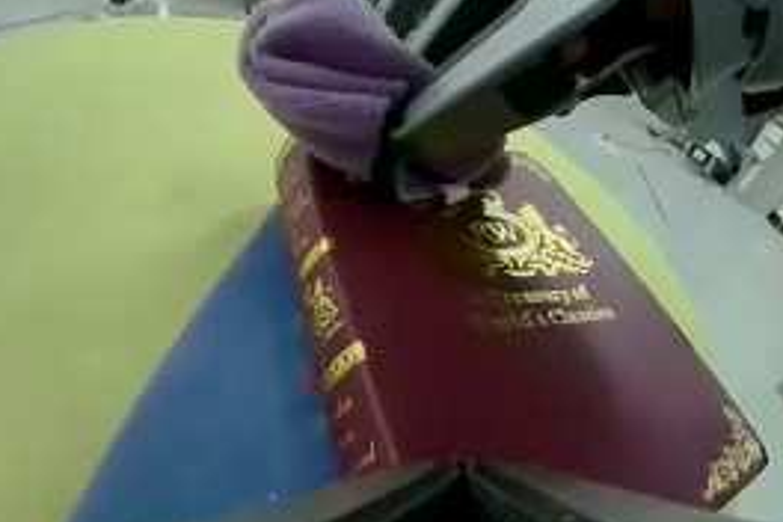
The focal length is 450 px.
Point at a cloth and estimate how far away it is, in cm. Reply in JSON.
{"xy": [330, 72], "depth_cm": 16.7}
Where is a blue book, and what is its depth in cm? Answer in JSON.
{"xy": [217, 431], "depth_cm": 13.2}
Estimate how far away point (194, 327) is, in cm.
15.6
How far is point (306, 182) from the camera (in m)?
0.188
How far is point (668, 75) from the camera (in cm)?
16.4
